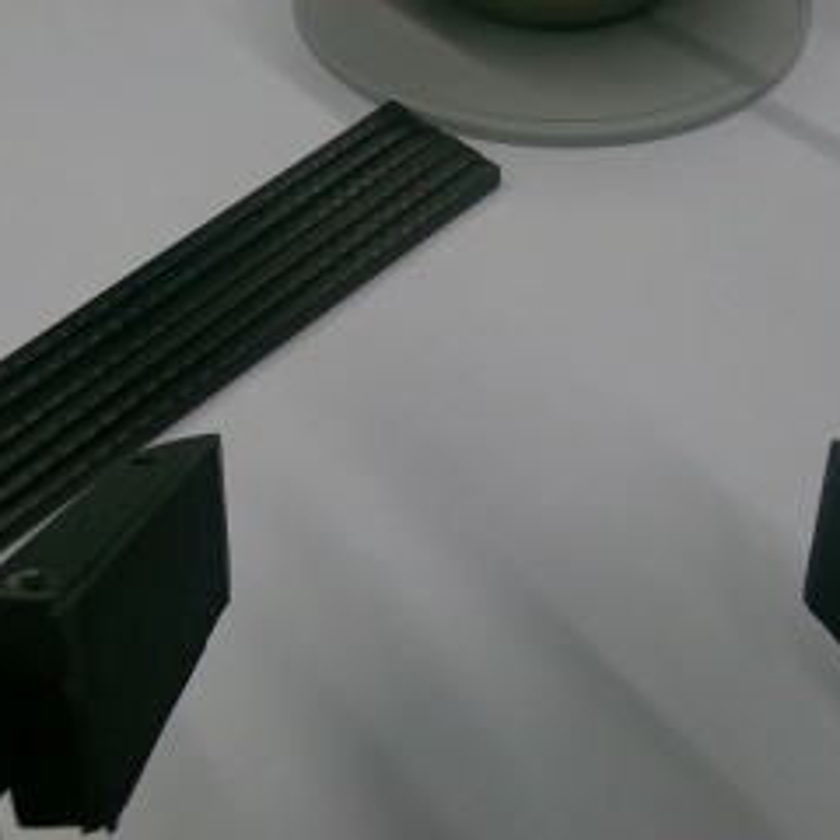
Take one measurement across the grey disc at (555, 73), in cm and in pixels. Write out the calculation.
Actual size ≈ 12.6 cm
Edges: (334, 73), (785, 73)
Apparent size = 785 - 334 = 451 px
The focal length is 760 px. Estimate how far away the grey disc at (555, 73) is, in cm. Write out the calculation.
Distance = focal length × actual size / apparent size = 760 × 12.6 / 451 = 21.2 cm
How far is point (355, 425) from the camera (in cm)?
15.4
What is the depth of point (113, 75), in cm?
21.6
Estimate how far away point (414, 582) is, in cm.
13.6
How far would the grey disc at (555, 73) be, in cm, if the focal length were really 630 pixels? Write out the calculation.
Distance = focal length × actual size / apparent size = 630 × 12.6 / 451 = 17.6 cm
